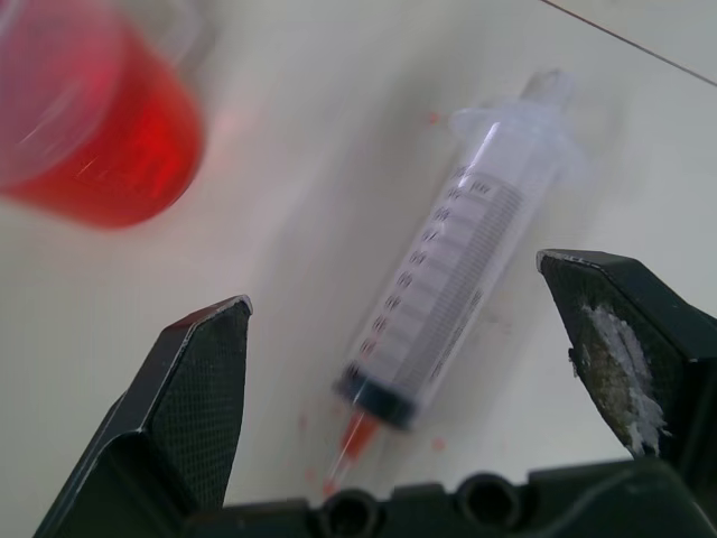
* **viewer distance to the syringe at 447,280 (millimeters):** 153
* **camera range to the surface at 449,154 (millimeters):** 181
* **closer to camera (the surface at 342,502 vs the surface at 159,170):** surface at 342,502
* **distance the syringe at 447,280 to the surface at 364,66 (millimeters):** 103
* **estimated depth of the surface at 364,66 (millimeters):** 191
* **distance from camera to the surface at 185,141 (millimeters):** 187
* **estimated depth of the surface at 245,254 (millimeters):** 185
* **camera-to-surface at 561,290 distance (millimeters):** 92
